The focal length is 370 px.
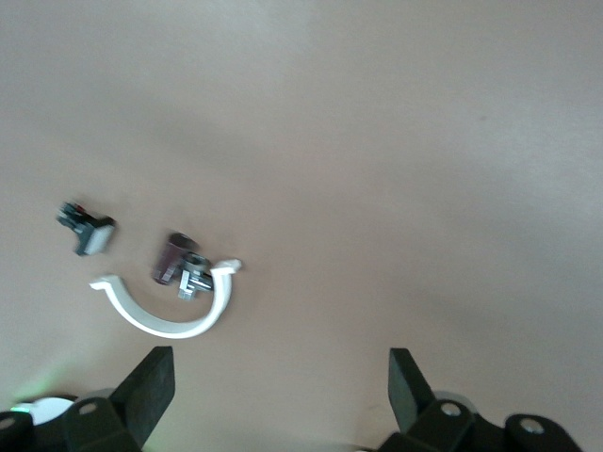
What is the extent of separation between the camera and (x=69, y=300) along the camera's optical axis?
1.652ft

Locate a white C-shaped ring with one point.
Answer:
[171,330]

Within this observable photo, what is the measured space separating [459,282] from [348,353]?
6.43 inches

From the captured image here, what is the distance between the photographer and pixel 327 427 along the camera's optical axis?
512 mm

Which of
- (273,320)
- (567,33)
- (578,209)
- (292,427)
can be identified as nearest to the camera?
(567,33)

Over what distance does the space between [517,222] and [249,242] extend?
293 millimetres

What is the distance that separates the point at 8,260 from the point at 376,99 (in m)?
0.522

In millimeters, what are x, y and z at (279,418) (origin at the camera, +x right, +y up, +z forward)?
(-36, -270, 520)

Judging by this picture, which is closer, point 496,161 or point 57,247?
point 496,161

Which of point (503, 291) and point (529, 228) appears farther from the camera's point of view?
point (503, 291)

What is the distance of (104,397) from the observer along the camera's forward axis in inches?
4.47

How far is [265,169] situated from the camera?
1.309ft

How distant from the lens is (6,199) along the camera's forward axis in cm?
46.1

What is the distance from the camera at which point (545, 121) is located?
34.2 centimetres

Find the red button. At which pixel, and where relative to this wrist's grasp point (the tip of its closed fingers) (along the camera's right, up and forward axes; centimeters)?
(85, 226), offset (-25.5, 6.7, 27.4)

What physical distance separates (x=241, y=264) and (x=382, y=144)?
0.213m

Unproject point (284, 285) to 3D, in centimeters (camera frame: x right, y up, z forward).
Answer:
(-2.5, -6.8, 44.4)

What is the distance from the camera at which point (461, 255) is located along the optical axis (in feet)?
1.306

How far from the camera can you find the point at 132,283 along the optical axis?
1.570ft
